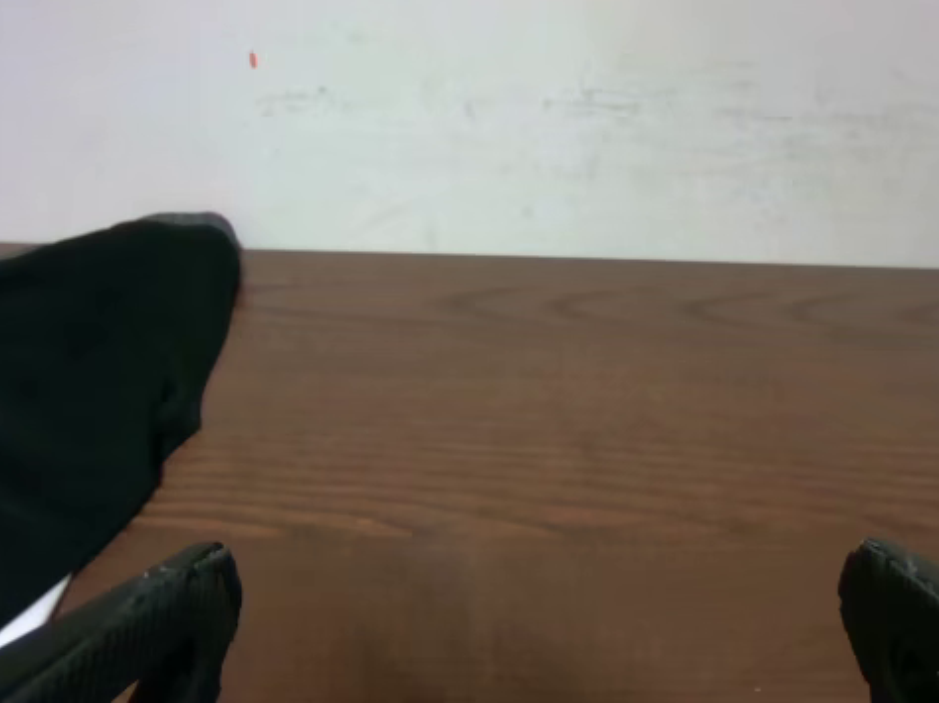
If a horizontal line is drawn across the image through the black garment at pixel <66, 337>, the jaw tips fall below it.
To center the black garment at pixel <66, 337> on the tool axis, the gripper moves 0.307 m left and 0.102 m down.
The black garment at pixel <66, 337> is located 0.440 m from the end effector's fingertips.
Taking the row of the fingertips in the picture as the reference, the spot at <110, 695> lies below it.
